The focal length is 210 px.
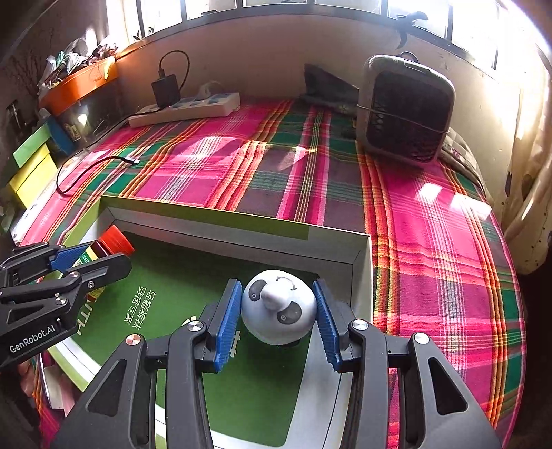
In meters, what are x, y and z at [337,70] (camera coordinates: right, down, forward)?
(0.118, -0.304, 0.302)

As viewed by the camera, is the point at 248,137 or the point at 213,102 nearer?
the point at 248,137

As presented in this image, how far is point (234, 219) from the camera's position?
0.135m

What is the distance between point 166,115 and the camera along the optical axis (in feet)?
1.100

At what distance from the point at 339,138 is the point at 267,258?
0.705ft

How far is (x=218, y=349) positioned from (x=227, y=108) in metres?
0.370

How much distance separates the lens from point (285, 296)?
101mm

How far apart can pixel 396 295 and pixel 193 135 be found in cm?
32.8

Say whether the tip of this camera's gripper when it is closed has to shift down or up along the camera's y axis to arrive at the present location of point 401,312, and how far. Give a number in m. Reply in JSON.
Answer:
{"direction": "down", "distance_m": 0.020}

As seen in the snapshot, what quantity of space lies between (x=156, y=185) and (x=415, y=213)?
281 millimetres

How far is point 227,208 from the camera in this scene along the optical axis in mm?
186

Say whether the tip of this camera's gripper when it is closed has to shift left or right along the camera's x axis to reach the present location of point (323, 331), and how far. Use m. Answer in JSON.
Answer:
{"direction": "right", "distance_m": 0.022}

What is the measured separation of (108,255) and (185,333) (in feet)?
0.341

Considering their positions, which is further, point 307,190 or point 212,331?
point 307,190

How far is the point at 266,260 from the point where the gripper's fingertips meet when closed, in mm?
25

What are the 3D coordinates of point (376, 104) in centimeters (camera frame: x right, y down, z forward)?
(11.3, -14.2, 18.5)

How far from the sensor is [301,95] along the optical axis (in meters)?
0.364

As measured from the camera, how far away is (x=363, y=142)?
0.232 m

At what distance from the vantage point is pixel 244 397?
94mm

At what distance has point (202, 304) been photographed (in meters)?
0.130

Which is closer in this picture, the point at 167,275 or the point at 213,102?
the point at 167,275

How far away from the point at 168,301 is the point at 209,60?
1.534ft

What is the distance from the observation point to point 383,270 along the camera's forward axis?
142mm

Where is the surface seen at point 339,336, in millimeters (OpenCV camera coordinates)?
(25, 40, 72)

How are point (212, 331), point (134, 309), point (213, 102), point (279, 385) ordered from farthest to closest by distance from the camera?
point (213, 102), point (134, 309), point (279, 385), point (212, 331)

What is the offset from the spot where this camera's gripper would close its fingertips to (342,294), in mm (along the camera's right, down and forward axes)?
(43, 4, 0)

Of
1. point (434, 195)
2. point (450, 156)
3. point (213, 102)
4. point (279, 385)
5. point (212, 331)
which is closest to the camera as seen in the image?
point (212, 331)
